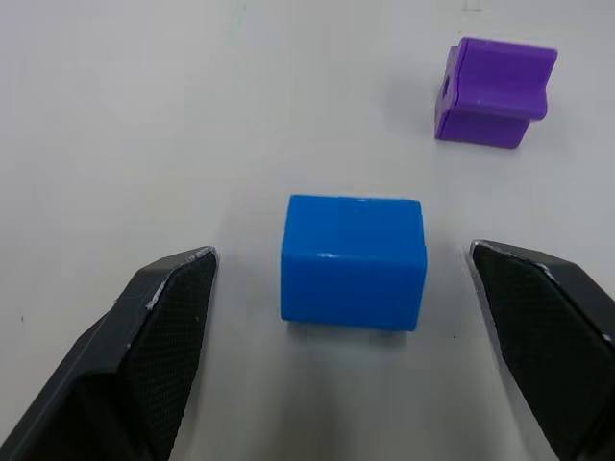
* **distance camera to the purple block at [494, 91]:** 114 mm.
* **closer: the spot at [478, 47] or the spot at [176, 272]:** The spot at [176, 272].
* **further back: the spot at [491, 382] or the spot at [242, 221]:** The spot at [242, 221].
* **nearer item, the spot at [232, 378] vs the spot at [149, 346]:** The spot at [149, 346].
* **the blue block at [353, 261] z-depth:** 78 mm.
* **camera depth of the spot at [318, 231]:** 80 mm.
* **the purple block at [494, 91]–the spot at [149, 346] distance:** 115 mm.
